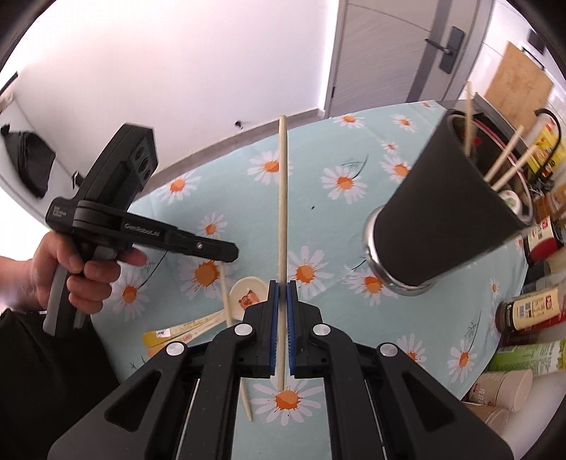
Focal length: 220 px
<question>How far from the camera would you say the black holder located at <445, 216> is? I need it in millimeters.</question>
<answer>115 millimeters</answer>
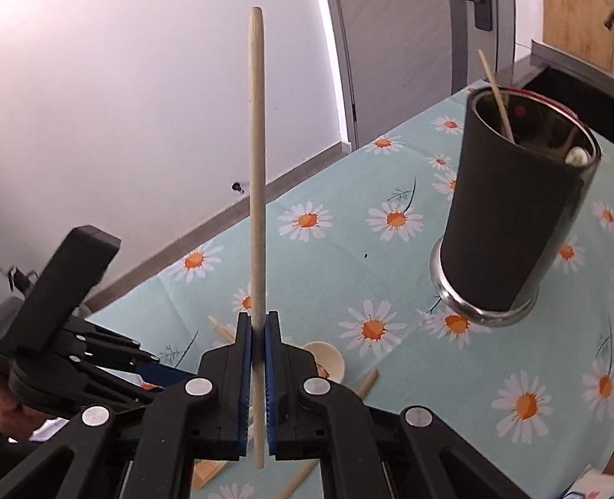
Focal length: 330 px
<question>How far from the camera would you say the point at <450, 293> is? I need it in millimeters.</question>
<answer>277 millimeters</answer>
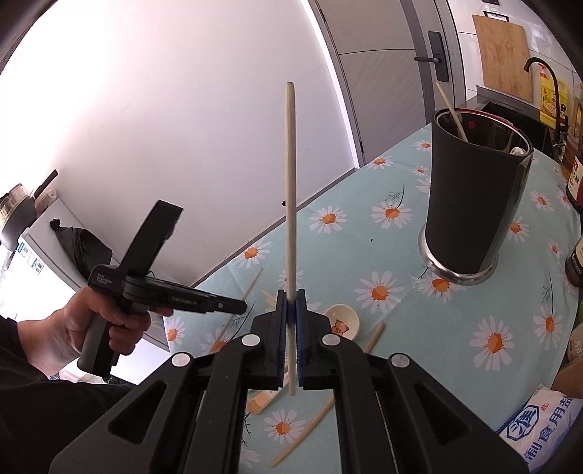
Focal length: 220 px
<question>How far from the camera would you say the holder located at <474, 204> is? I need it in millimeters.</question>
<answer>139 millimeters</answer>
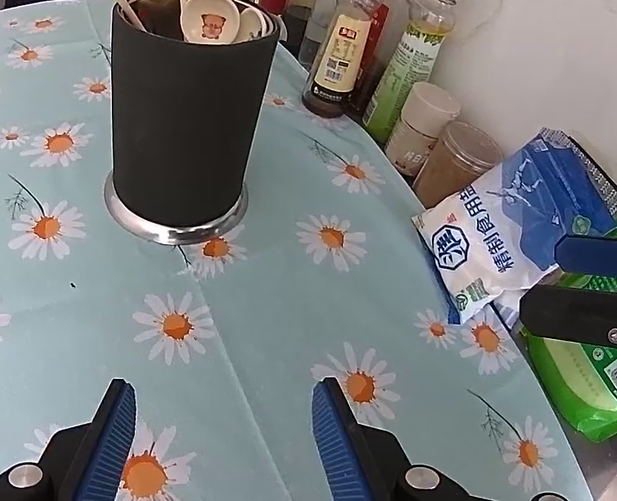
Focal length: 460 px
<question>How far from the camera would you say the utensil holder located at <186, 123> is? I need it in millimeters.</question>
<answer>267 millimeters</answer>
